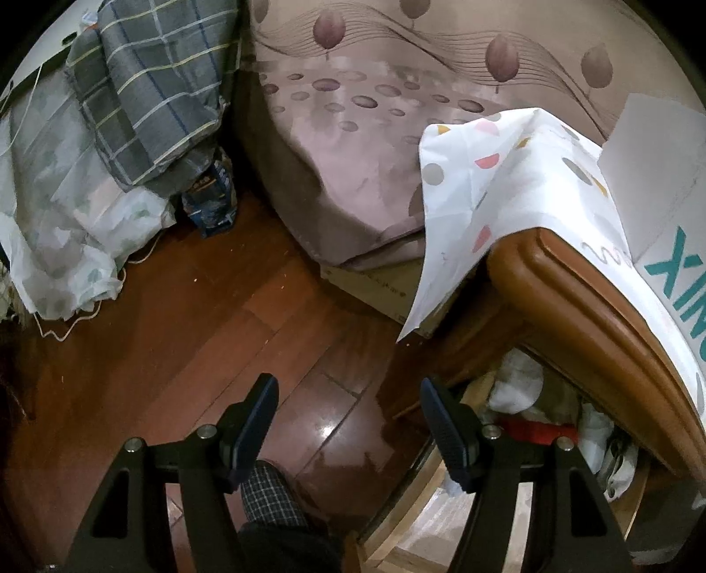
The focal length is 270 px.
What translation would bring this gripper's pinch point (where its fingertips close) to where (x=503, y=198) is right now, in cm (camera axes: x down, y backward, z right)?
(-10.2, -1.2, 9.9)

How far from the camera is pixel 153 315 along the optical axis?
1.951ft

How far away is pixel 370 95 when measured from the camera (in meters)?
0.365

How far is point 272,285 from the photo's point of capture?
668mm

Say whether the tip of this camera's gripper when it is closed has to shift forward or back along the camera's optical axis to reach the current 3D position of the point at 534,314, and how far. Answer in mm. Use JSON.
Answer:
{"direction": "back", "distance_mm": 35}

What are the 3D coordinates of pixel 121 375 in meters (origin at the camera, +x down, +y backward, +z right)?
(0.187, -0.499, -0.594)

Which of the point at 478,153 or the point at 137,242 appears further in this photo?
the point at 137,242

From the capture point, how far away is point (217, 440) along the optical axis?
0.069m

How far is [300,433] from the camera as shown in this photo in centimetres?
49.8

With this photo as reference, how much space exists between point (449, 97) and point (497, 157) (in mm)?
138

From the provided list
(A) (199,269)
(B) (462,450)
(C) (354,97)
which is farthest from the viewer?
(A) (199,269)

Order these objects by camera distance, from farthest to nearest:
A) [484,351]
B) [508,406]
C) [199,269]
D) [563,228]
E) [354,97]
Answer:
1. [199,269]
2. [354,97]
3. [508,406]
4. [484,351]
5. [563,228]

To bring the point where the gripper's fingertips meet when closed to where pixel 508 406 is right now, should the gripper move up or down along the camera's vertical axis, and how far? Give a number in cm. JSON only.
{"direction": "down", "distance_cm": 7.8}

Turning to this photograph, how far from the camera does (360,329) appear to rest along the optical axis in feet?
2.042

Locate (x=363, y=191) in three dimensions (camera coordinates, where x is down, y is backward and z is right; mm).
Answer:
(-196, -446, 26)

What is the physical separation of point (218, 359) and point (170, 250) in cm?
42.7

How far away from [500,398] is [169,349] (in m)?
0.680

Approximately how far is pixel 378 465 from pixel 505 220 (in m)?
0.510

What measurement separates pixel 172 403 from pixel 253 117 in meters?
0.715

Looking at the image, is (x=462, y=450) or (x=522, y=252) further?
(x=522, y=252)

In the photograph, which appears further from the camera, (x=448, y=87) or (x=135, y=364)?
(x=135, y=364)

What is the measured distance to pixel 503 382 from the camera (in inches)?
9.56

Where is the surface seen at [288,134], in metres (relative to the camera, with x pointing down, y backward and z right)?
(-0.327, -0.441, -0.118)

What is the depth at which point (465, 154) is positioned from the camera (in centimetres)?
31.6

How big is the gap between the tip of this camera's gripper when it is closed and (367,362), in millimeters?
464

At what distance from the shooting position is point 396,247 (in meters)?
0.438

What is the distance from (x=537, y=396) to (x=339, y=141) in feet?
1.634
